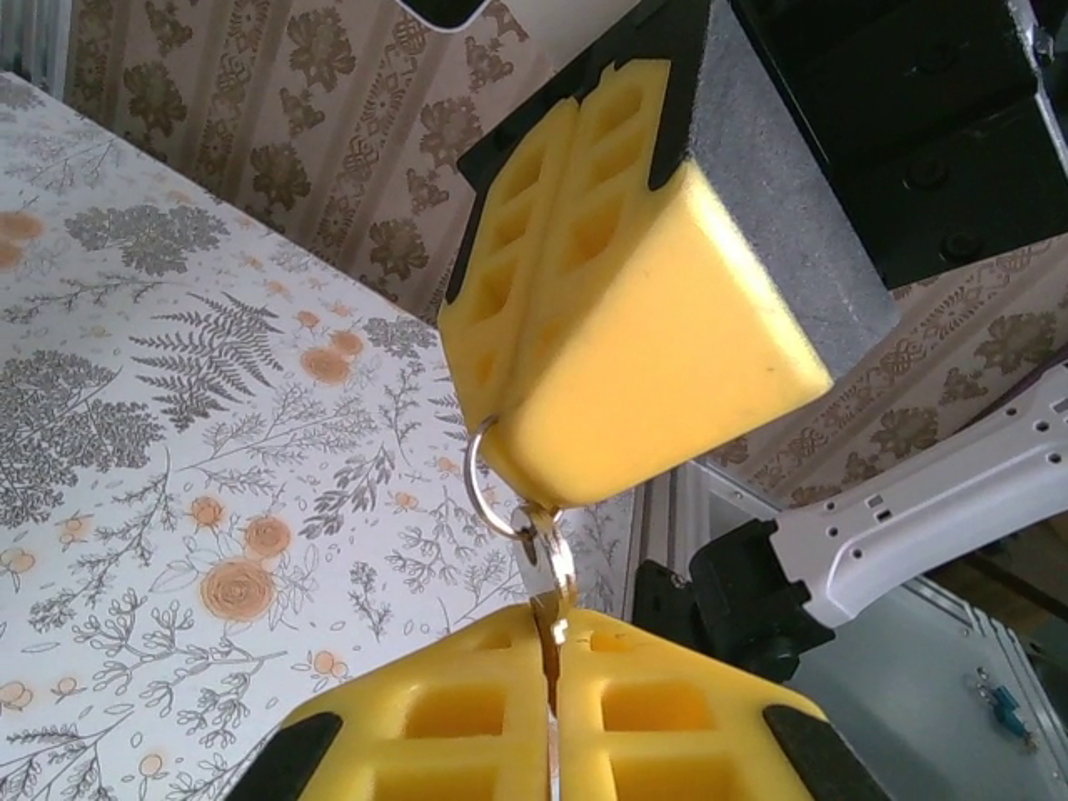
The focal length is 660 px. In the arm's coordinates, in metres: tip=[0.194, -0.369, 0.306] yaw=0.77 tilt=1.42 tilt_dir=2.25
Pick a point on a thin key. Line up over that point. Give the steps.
Thin key: at (543, 554)
Spot straight below the gripper: below the picture
Offset right in the picture: about -0.008 m
Offset up in the picture: about 0.003 m
Picture right, in the arm's axes = (cos(yaw), sin(yaw)) = (cos(0.77), sin(0.77)) = (0.718, 0.696)
Picture up, in the arm's axes = (-sin(yaw), cos(yaw)) = (-0.696, 0.718)
Move = offset right * picture right + offset up * picture up = -0.008 * (0.718, 0.696) + 0.003 * (-0.696, 0.718) = (-0.008, -0.003) m
New position = tip + move = (0.194, -0.369) + (-0.008, -0.003) = (0.186, -0.372) m
Distance to move = sqrt((-0.008)^2 + (-0.003)^2) = 0.009 m
Lined up before moving (within 0.02 m)? 0.009 < 0.02, so yes
